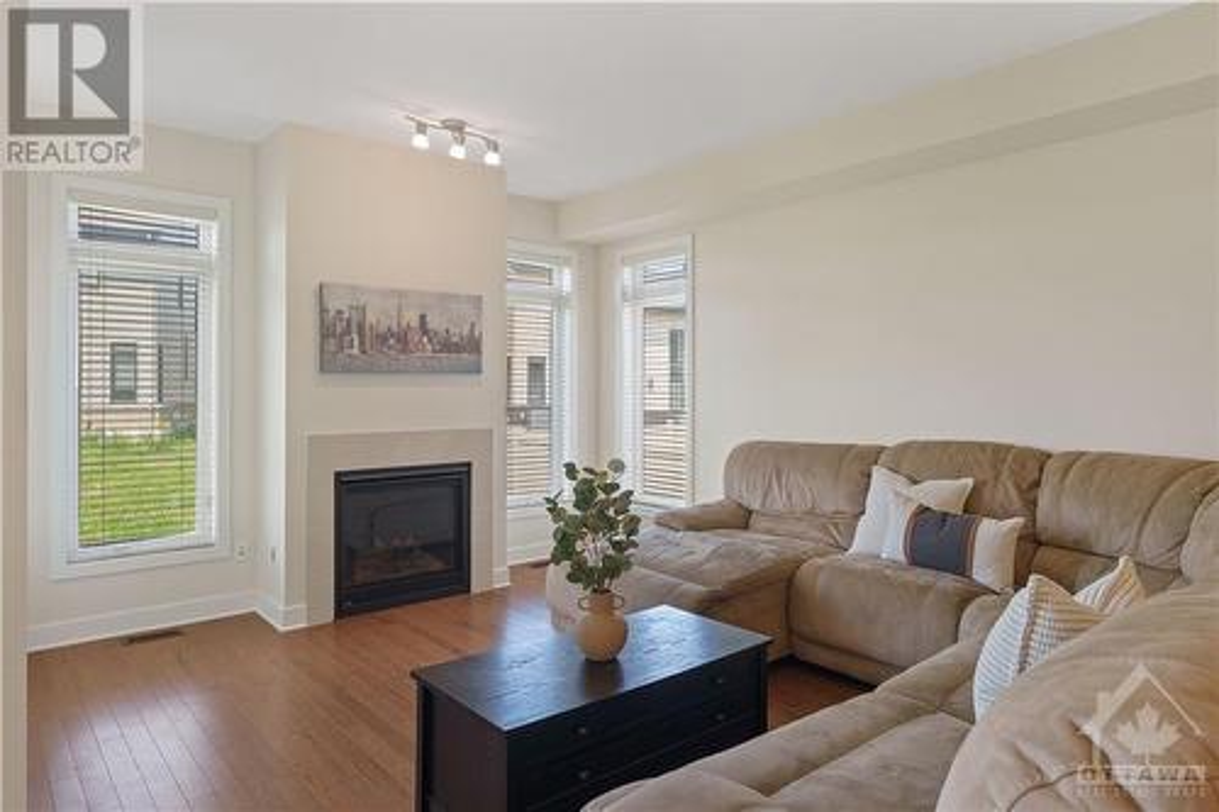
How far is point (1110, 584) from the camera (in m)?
1.729
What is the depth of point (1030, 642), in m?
1.534
